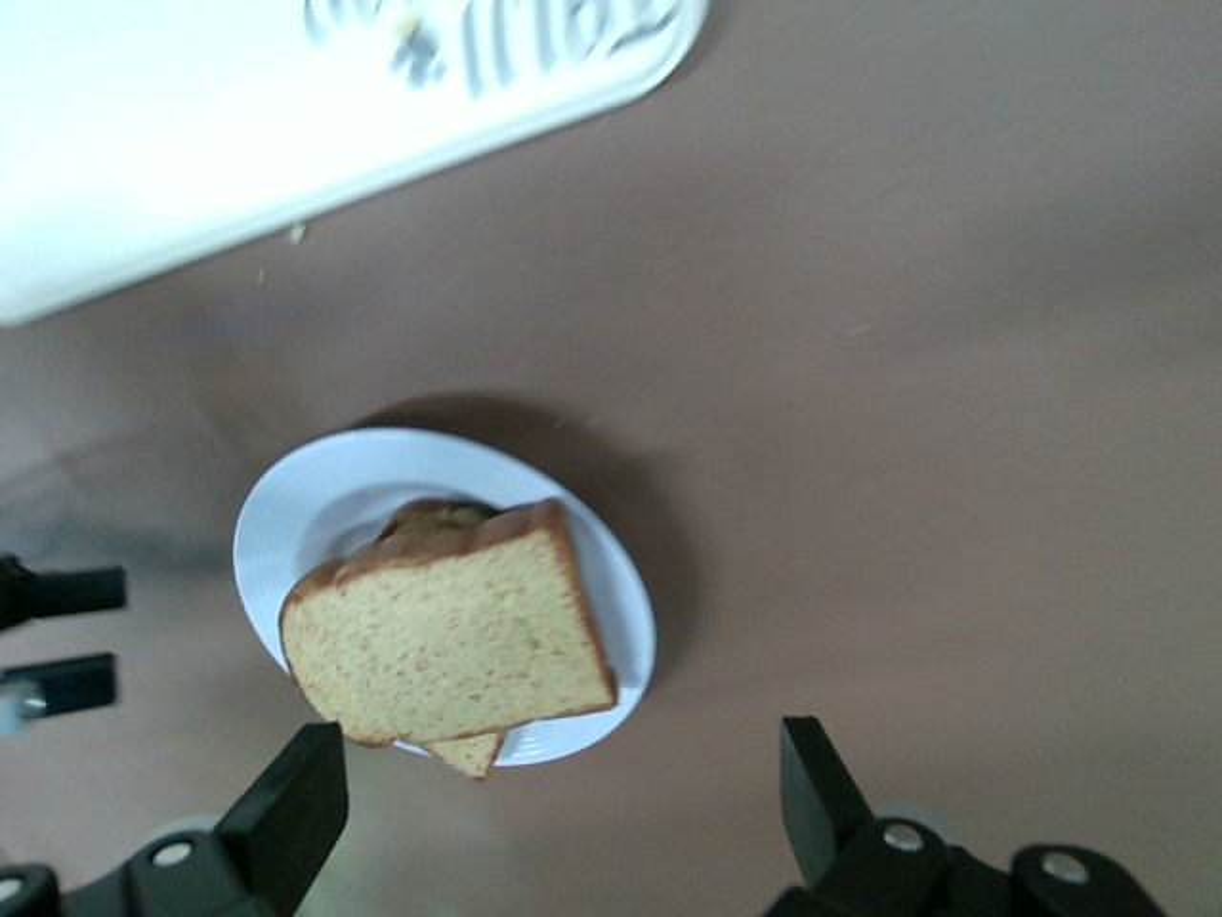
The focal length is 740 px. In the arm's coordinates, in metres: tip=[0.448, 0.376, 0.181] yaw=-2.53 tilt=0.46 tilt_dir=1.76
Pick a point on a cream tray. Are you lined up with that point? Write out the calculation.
Cream tray: at (289, 136)
Spot straight below the gripper: (668, 392)
Error right in the image ~ -0.152 m
Error up in the image ~ 0.100 m
Image right, in the arm's axes = (cos(yaw), sin(yaw)) = (cos(-2.53), sin(-2.53)) = (-0.819, -0.574)
Image up, in the arm's axes = (-sin(yaw), cos(yaw)) = (0.574, -0.819)
Move = error right * image right + error up * image up = -0.152 * (-0.819, -0.574) + 0.100 * (0.574, -0.819) = (0.182, 0.005) m
New position = tip + move = (0.448, 0.376) + (0.182, 0.005) = (0.630, 0.381) m
Distance to move = sqrt(0.182**2 + 0.005**2) = 0.182 m
Lined up (within 0.02 m)? 0.182 >= 0.02, so no
